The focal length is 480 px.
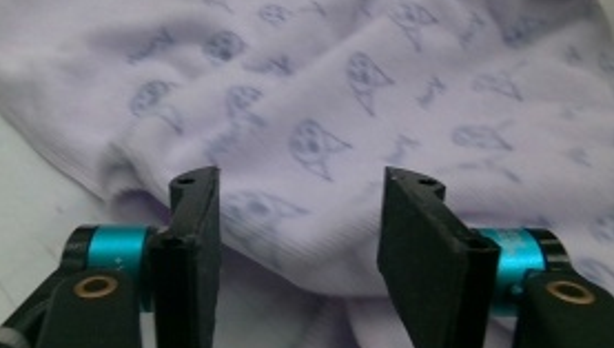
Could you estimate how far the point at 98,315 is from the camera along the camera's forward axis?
0.200ft

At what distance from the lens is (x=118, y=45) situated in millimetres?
235

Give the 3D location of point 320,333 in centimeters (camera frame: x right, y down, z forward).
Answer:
(0.4, 5.5, 16.5)

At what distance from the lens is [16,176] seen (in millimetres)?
180

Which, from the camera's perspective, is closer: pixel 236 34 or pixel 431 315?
pixel 431 315

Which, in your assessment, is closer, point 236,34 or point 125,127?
point 125,127

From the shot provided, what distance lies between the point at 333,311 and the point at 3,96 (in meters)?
0.17

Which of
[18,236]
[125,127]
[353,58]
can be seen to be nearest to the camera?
[18,236]

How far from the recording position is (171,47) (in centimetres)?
24.1

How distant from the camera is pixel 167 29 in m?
0.24

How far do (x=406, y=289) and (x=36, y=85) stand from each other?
0.19 metres

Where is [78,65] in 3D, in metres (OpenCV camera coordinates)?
(-0.110, -0.052, 0.221)

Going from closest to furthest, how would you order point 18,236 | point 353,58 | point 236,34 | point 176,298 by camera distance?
point 176,298 → point 18,236 → point 353,58 → point 236,34

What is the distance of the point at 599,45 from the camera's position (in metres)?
0.30

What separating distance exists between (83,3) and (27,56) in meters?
0.05

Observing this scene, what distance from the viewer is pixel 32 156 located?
7.36 inches

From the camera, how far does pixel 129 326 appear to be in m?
0.06

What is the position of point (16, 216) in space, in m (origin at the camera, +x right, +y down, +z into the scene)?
(-0.109, 0.016, 0.170)

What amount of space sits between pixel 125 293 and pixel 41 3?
237 mm

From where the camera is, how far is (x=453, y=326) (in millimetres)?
77

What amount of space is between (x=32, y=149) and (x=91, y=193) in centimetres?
3.5

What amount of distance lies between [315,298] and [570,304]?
114 mm
